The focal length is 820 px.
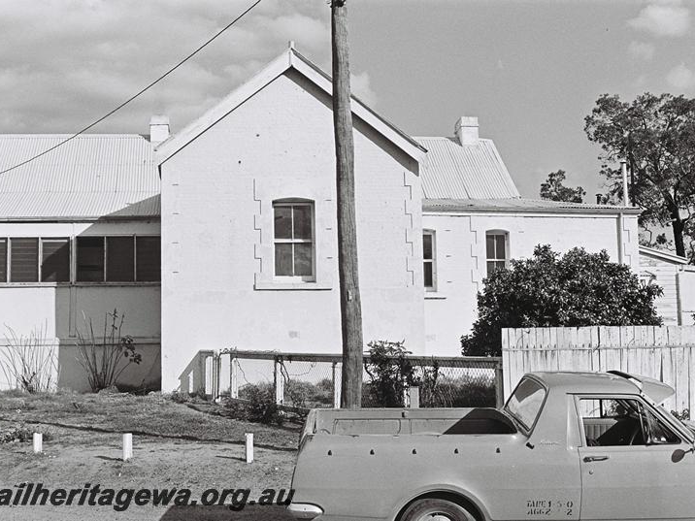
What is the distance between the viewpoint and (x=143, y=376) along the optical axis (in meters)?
20.3

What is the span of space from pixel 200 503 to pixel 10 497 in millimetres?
2353

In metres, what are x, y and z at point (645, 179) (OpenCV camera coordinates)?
(14.81, -4.00, 40.21)

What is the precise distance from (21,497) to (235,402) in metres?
6.14

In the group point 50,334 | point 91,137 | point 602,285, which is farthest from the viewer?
point 91,137

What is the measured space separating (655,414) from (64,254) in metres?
17.1

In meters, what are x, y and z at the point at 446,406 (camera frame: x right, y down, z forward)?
(1.59, 2.33, 13.04)

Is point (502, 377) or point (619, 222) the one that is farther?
point (619, 222)

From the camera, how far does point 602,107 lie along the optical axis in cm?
4165

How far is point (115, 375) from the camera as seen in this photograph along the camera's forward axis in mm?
20199

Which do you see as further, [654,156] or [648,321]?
[654,156]

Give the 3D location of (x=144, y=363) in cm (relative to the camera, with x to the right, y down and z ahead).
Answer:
(-506, 256, 2041)

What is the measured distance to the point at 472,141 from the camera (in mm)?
28442

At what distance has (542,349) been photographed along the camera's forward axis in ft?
40.7

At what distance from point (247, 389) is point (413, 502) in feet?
32.4

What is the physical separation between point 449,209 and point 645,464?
612 inches

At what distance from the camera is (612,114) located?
4148 cm

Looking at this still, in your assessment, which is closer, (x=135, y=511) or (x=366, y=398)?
(x=135, y=511)

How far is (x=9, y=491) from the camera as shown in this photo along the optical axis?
9887mm

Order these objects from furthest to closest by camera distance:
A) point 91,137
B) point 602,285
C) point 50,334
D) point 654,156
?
point 654,156 → point 91,137 → point 50,334 → point 602,285

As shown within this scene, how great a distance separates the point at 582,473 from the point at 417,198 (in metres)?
12.3

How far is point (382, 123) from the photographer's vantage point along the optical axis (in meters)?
18.4

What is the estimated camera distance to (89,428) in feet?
45.7
